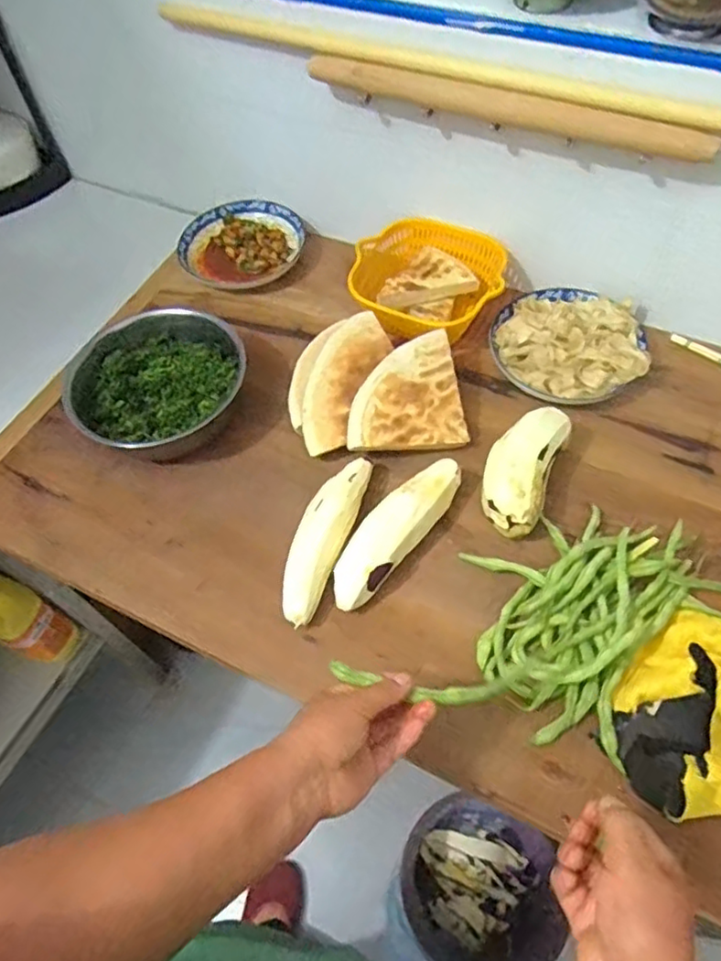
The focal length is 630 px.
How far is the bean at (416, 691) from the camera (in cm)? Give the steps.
Endpoints: (329, 670), (528, 677)
Physical span ≈ 15.0 cm
Span in pixels = √((528 - 329)² + (677 - 670)²) = 199 px
Distance = focal length × physical span / span in pixels = 630 × 15.0 / 199 = 47.5 cm
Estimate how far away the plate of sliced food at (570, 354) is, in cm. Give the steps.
Endpoints: (490, 346), (647, 346)
Physical span ≈ 18.8 cm
Span in pixels = 647 - 490 = 157 px
Distance = focal length × physical span / span in pixels = 630 × 18.8 / 157 = 75.4 cm
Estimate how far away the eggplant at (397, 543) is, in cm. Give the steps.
Endpoints: (455, 462), (334, 599)
Physical span ≈ 18.6 cm
Span in pixels = √((455 - 334)² + (599 - 462)²) = 183 px
Distance = focal length × physical span / span in pixels = 630 × 18.6 / 183 = 64.0 cm
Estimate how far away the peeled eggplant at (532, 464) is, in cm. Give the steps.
Endpoints: (548, 406), (503, 535)
Physical span ≈ 14.3 cm
Span in pixels = √((548 - 503)² + (535 - 406)²) = 137 px
Distance = focal length × physical span / span in pixels = 630 × 14.3 / 137 = 65.8 cm
